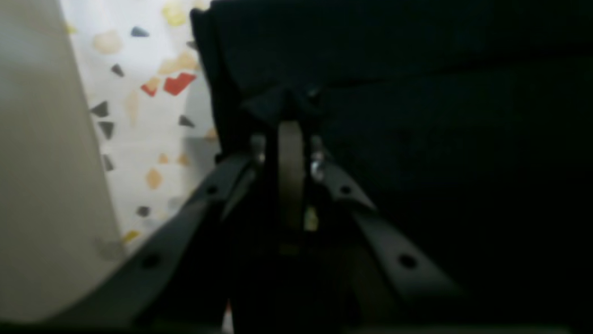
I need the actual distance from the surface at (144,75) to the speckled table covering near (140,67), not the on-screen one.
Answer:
about 0.4 centimeters
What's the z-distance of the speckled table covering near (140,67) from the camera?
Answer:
about 14.7 centimeters
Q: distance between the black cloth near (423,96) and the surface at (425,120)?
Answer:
about 1.0 centimeters
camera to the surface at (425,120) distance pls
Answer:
about 13.1 centimeters
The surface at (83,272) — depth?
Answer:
about 19.5 centimeters
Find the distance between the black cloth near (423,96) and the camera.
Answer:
about 12.9 centimeters
